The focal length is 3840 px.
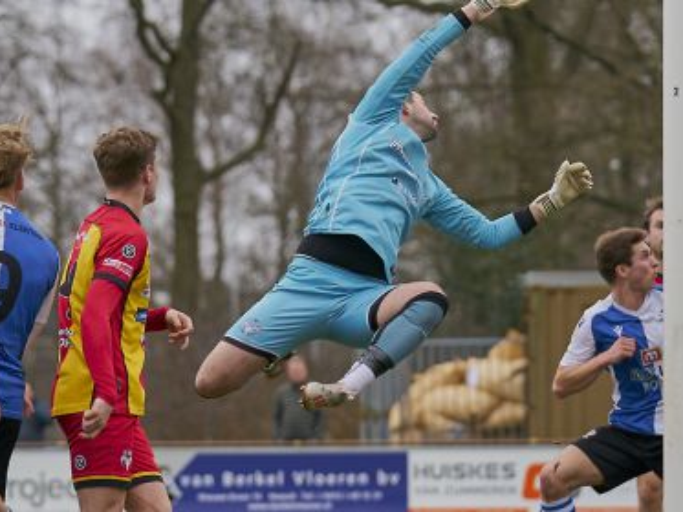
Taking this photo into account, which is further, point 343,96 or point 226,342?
point 343,96

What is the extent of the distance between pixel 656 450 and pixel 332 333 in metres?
2.49

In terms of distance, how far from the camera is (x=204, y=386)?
15375mm

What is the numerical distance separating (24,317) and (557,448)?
16848mm

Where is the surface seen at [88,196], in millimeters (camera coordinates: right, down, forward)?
(-3650, -860, 55391)

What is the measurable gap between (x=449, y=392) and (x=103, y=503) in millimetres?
23833

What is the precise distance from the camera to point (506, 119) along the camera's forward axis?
158ft

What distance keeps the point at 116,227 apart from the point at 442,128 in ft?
115

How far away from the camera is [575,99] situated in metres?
45.8

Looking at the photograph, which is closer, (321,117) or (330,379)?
(330,379)

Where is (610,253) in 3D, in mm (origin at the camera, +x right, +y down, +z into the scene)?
(1222, -12, 17461)

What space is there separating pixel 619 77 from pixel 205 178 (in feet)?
22.7

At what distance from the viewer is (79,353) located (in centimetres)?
1427

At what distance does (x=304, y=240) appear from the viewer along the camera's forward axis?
15.5 m

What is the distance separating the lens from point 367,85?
49789 mm

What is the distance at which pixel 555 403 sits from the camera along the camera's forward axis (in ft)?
129

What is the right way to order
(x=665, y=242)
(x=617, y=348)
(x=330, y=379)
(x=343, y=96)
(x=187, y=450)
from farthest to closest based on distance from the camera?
1. (x=343, y=96)
2. (x=330, y=379)
3. (x=187, y=450)
4. (x=617, y=348)
5. (x=665, y=242)

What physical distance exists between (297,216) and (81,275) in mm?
43838

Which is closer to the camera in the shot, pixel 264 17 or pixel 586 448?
pixel 586 448

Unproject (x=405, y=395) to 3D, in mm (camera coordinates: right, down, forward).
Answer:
(643, 1405, 38530)

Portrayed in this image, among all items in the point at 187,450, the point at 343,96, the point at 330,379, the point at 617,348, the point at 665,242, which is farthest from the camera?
the point at 343,96

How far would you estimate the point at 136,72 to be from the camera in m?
53.2

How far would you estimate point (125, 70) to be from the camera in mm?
52966
